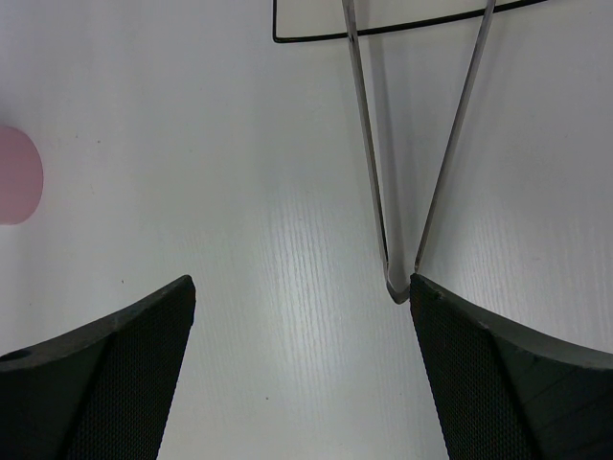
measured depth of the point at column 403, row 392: 284 millimeters
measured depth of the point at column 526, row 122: 244 millimeters
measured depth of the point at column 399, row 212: 274 millimeters
